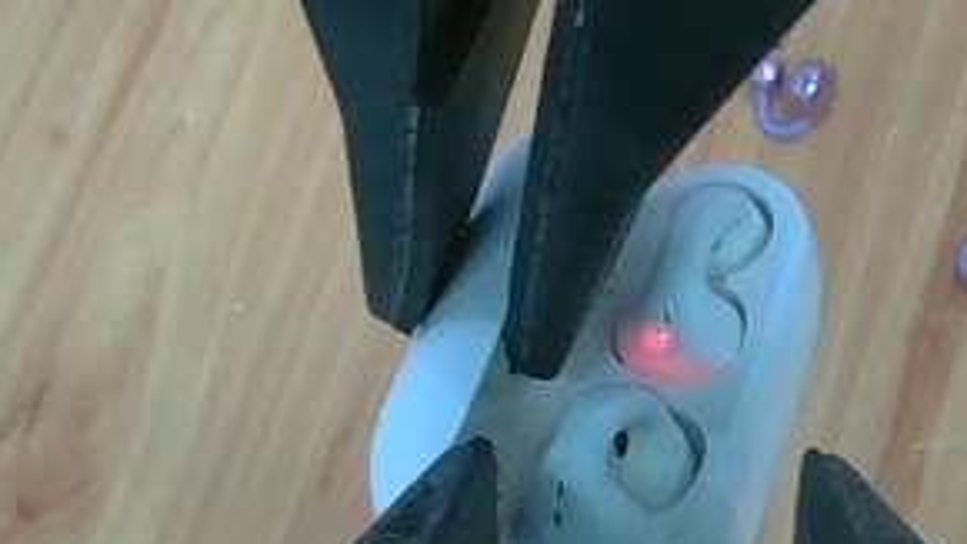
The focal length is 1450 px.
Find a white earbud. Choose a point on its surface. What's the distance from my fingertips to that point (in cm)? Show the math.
Where the fingertips would meet: at (642, 477), depth ~ 14.9 cm
White earbud: at (685, 325), depth ~ 16.3 cm
Forward = object depth - fingertip depth = 16.3 - 14.9 = 1.4 cm
Right of the fingertips ~ 0.5 cm
Down from the fingertips ~ -1.5 cm
Total distance = sqrt(forward**2 + right**2 + down**2) = sqrt(1.4**2 + 0.5**2 + (-1.5)**2) = 2.1 cm
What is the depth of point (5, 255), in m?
0.535
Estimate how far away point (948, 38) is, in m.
0.458
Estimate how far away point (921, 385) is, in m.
0.426
